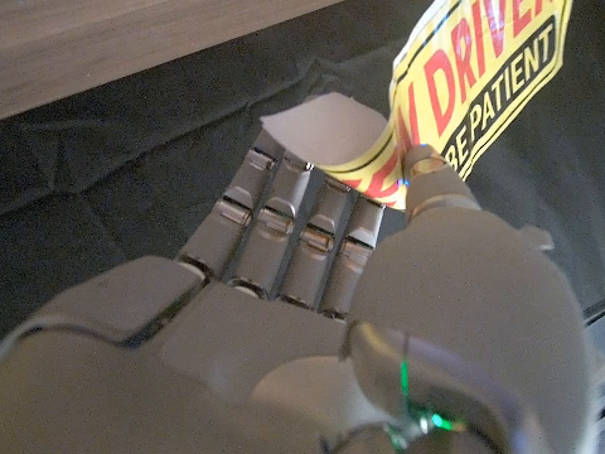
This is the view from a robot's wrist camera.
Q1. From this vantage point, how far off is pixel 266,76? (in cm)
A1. That's 41.9cm.

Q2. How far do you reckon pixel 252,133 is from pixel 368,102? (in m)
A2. 0.193m or so.

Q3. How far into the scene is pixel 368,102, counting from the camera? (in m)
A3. I'd say 0.458m.

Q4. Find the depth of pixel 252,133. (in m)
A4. Looks like 0.436m.

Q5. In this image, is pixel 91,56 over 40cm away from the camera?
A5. No

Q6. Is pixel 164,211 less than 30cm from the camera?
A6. No

